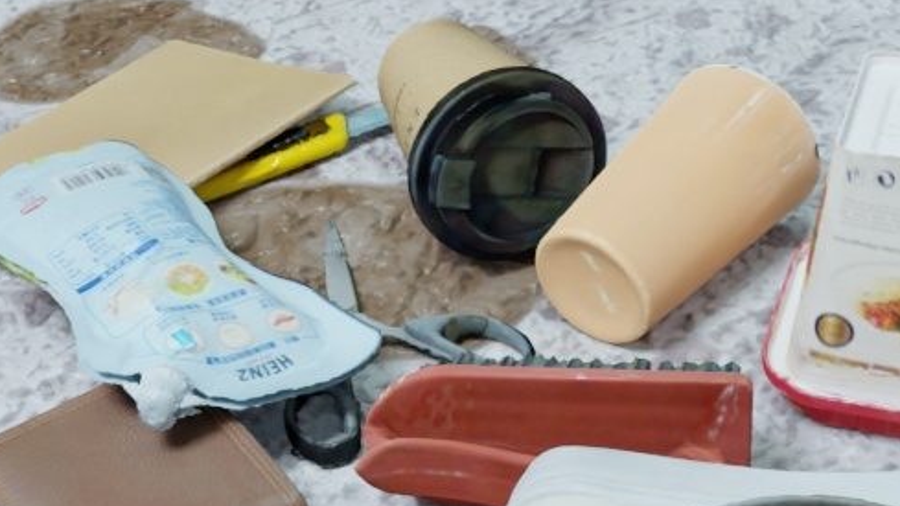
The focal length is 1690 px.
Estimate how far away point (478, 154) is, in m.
0.753
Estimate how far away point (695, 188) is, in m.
0.700
